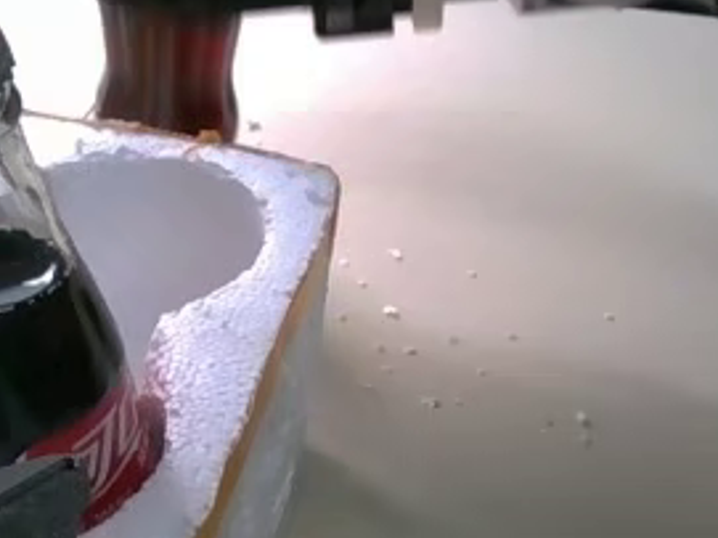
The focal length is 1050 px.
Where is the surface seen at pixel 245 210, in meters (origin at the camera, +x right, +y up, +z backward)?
(-0.031, 0.015, -0.283)

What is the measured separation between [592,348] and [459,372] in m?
0.055

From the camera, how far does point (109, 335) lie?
7.82 inches

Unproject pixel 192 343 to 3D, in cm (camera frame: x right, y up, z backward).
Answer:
(-3.8, -1.7, -23.4)

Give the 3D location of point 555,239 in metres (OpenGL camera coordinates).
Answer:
(0.083, 0.012, -0.452)

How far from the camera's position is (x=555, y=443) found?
34.8cm

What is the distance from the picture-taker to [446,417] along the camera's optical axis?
13.96 inches

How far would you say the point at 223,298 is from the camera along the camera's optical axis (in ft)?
0.813

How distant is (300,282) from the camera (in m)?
0.252

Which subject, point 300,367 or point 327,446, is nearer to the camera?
point 300,367

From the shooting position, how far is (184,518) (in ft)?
0.631

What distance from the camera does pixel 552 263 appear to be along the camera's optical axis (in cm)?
43.7

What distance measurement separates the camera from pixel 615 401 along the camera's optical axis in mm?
368

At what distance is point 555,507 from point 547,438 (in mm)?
32

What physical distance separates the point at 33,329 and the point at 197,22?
18.7cm

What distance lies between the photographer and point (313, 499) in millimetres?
319

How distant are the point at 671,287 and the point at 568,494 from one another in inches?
5.23

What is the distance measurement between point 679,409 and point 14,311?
25.8cm

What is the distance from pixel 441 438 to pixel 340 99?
9.62 inches
